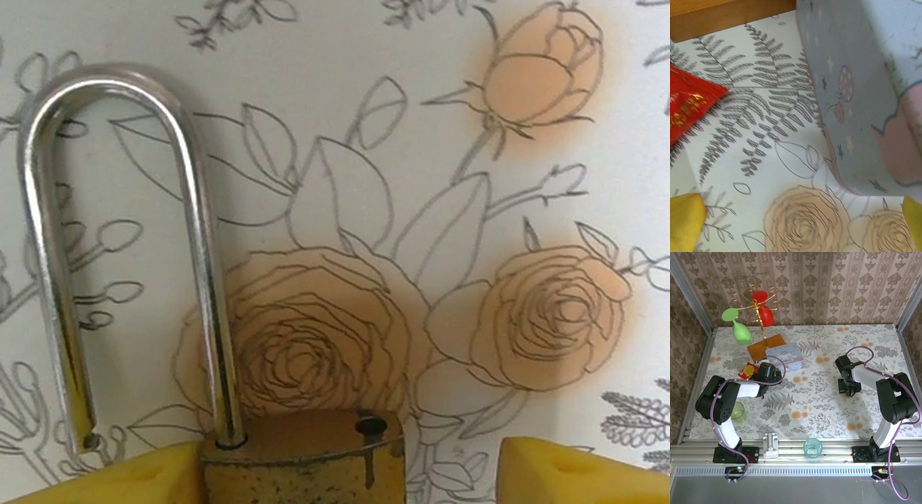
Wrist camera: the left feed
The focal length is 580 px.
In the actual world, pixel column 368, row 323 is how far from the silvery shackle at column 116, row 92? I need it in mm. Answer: ~49 mm
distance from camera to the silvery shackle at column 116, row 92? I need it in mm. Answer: ~76 mm
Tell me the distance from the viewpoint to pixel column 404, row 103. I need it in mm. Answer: ~82 mm
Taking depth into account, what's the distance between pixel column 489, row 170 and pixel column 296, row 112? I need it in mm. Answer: ~30 mm
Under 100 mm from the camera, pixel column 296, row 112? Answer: yes
